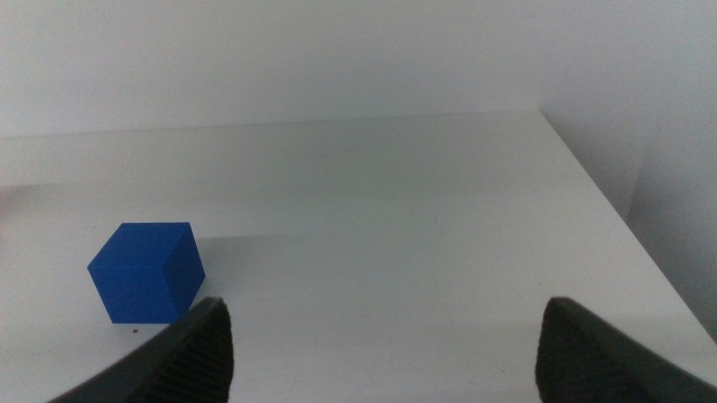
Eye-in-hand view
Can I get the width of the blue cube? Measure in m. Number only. 0.076
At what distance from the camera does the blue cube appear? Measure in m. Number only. 0.317
